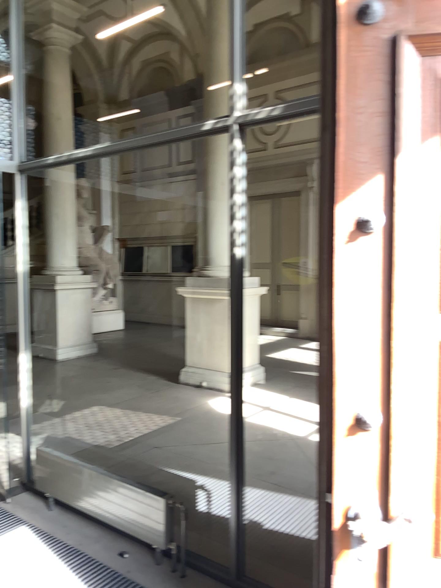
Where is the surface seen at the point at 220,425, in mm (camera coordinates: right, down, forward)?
(9, 1358, 4824)

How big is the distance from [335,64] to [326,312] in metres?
0.65

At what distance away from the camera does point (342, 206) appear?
1.28 m

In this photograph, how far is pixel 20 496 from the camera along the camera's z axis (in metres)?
3.41

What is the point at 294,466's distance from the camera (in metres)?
3.93

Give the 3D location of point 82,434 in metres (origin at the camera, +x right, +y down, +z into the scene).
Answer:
(-1.28, 1.37, 4.55)

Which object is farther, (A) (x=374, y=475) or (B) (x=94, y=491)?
(B) (x=94, y=491)

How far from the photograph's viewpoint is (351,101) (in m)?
1.26

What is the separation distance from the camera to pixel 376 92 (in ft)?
4.07

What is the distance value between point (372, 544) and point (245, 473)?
104 inches

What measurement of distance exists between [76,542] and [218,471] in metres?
1.28

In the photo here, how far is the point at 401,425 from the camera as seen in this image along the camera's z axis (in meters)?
1.28

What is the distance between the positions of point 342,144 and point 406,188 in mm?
199

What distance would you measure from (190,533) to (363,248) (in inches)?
94.2

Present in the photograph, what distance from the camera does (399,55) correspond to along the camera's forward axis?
1223 millimetres

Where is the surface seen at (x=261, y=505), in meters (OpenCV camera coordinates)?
(0.28, 1.45, 3.25)

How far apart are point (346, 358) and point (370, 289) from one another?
19 centimetres

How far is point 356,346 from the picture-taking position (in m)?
1.29

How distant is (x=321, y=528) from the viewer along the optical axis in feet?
4.44

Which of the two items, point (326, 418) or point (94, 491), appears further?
point (94, 491)
